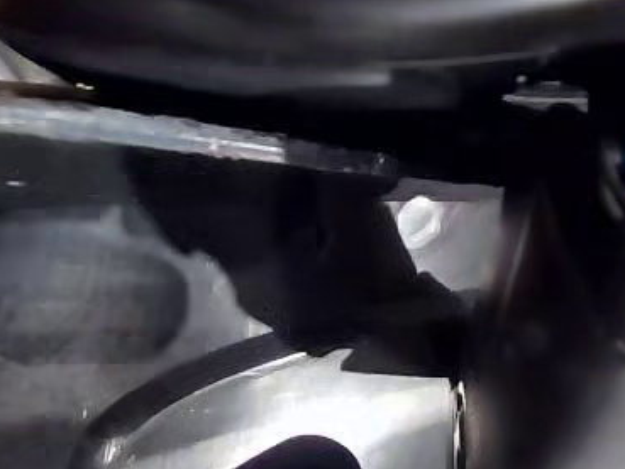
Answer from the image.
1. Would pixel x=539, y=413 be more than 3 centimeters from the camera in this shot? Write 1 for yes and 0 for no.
1
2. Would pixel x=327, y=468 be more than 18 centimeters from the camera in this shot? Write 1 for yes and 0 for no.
0
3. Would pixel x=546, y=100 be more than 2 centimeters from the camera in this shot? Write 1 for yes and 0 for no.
1
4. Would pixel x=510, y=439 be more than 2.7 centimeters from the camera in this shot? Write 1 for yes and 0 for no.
1
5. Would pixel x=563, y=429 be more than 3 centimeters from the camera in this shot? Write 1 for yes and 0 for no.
1
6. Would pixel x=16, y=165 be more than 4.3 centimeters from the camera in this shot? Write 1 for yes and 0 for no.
1
